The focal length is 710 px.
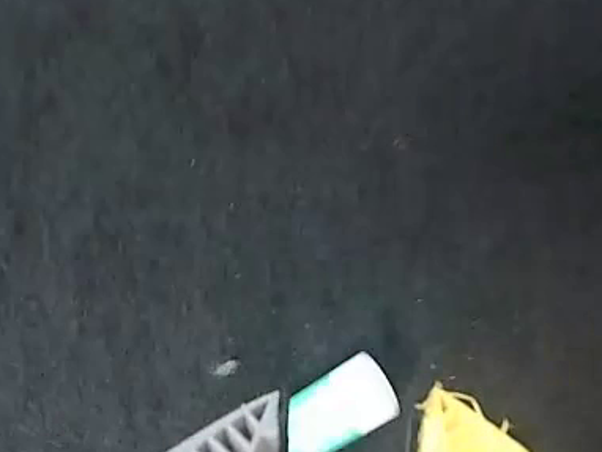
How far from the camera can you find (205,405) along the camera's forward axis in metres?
0.233

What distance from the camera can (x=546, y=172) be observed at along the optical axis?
0.211 m

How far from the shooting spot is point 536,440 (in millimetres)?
224

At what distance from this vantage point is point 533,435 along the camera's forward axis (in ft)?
0.734

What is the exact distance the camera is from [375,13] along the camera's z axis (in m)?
0.208

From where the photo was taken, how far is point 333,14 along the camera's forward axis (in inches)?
8.24
